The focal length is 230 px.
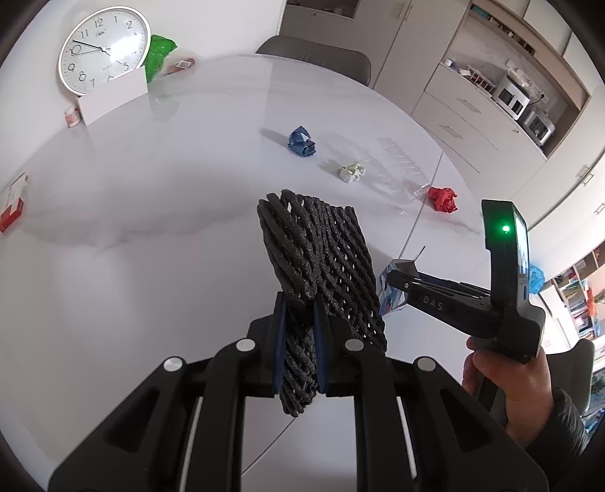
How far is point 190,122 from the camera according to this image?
375 mm

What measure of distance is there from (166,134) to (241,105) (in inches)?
7.08

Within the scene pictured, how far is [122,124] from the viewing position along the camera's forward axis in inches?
13.58

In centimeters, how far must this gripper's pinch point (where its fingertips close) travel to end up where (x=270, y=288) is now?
12.9

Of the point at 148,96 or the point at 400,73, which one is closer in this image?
the point at 148,96

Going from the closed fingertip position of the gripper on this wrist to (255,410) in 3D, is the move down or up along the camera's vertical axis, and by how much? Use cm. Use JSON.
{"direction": "down", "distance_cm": 12.9}

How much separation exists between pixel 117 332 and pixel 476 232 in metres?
0.643

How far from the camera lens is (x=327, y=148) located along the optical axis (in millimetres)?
405

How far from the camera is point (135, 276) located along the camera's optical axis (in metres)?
0.223

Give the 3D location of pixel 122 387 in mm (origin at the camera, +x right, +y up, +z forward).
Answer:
(-188, -151, 160)

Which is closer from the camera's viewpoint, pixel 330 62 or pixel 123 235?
pixel 123 235

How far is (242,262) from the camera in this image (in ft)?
0.865

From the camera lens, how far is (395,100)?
63.31 inches

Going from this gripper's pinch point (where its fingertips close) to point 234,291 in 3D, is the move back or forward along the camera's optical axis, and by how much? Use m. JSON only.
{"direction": "forward", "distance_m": 0.115}

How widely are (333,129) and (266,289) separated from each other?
0.371 metres

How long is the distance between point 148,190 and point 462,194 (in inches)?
25.48

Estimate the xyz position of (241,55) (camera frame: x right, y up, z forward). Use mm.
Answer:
(-213, 717, 640)

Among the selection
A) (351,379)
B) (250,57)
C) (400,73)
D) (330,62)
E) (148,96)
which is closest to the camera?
(351,379)

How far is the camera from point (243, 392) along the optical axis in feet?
0.202

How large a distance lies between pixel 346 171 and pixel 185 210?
24.9cm

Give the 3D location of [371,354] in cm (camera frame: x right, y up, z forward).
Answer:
(2.5, -3.6, 7.0)

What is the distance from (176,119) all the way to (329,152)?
0.316 meters

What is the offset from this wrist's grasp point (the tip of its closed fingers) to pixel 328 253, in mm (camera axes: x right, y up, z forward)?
(17, 31, 2)

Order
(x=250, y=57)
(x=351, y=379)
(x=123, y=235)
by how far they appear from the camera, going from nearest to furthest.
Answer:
(x=351, y=379)
(x=123, y=235)
(x=250, y=57)

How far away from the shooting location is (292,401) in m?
0.119

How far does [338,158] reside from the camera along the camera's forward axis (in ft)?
1.304

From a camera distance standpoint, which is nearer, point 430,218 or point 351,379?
point 351,379
